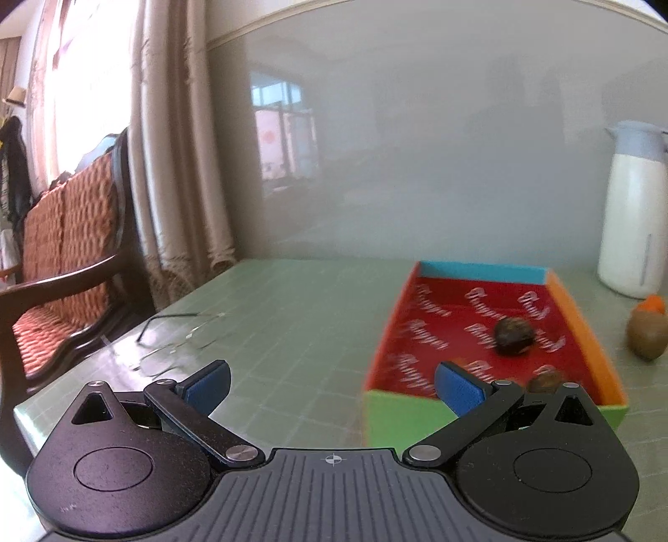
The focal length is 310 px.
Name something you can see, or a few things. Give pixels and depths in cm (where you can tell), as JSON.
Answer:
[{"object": "red patterned floor", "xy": [443, 329], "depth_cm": 32.7}, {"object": "brown kiwi", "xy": [514, 336], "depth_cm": 25.8}, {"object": "wooden bench", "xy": [63, 259]}]

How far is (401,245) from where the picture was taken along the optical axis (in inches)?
22.51

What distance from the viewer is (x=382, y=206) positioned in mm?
559

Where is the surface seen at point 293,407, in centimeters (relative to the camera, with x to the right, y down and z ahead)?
(-3.3, 9.7, 24.2)

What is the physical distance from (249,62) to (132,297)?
2.033ft

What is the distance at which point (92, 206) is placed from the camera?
67.4cm

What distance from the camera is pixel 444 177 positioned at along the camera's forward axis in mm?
496

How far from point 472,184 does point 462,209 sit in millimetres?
51

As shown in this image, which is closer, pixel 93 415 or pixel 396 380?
pixel 93 415

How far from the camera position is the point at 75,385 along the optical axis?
0.26 metres

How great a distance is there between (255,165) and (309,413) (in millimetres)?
554

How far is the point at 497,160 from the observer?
1.464 ft

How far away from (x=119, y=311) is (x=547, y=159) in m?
0.99

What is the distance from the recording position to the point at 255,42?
1.673 ft

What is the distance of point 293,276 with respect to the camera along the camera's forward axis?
532 millimetres

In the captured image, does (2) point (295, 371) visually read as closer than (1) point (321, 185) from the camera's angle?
Yes

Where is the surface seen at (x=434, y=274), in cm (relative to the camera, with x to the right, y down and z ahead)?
(12.4, -1.7, 36.9)

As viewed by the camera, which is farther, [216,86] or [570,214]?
[216,86]
